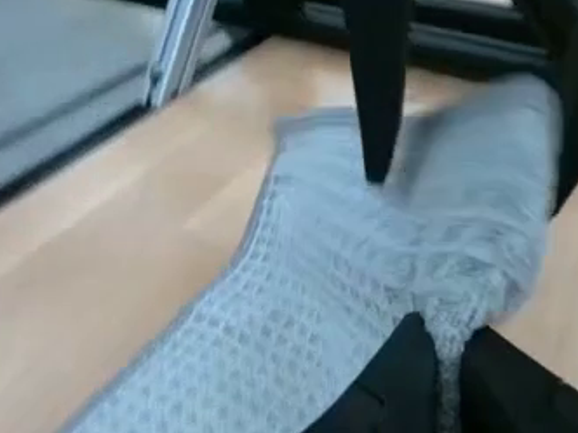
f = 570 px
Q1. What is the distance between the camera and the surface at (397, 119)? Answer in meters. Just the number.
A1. 0.112

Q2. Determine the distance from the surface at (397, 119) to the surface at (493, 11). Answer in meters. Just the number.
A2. 0.276

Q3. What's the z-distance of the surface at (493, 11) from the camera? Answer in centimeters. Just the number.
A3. 34.2

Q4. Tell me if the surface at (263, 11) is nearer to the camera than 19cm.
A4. No.

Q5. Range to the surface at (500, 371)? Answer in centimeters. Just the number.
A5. 7.4

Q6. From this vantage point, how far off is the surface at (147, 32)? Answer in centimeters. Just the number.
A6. 45.3

